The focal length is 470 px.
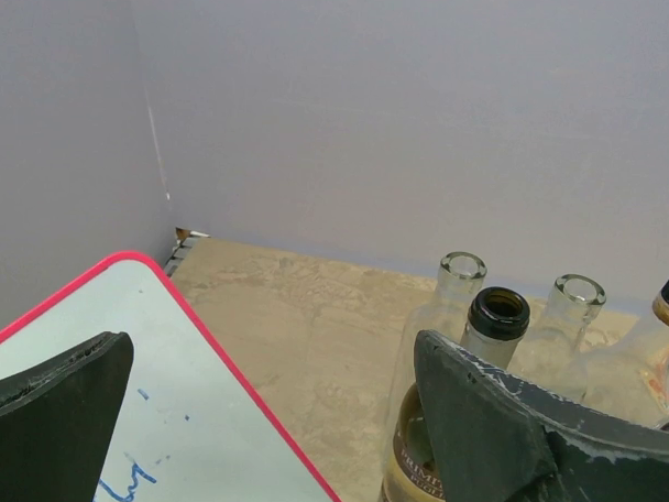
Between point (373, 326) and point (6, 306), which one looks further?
point (373, 326)

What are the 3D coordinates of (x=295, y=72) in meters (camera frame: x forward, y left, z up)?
(0.563, 0.047, 0.212)

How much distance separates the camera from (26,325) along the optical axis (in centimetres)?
26.0

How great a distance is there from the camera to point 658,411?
1.161 feet

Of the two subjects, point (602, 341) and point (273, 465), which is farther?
point (602, 341)

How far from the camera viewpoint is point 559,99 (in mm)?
516

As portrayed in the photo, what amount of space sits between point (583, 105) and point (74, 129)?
1.803 feet

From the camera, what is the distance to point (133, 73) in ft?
1.940

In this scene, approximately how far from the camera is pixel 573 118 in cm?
52.4

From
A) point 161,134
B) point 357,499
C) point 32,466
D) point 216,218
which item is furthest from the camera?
point 216,218

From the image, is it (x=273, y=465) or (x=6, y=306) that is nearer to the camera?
(x=273, y=465)

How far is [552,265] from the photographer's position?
64.1 centimetres

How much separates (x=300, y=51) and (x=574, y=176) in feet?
1.131

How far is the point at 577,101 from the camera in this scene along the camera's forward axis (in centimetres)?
51.4

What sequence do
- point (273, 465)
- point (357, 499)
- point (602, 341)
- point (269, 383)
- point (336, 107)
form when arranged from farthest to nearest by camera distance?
point (602, 341), point (336, 107), point (269, 383), point (357, 499), point (273, 465)

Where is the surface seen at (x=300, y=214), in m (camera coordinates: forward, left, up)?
(0.687, 0.050, 0.053)

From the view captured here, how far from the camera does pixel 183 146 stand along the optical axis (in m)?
0.666

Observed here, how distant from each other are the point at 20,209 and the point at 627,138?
636 mm

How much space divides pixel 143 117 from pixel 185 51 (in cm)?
11.3

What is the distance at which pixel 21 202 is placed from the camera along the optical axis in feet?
1.491

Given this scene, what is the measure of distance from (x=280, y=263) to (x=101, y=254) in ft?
0.815

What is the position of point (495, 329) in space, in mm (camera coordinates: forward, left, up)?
(240, -79, -39)

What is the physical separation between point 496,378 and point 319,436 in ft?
1.403
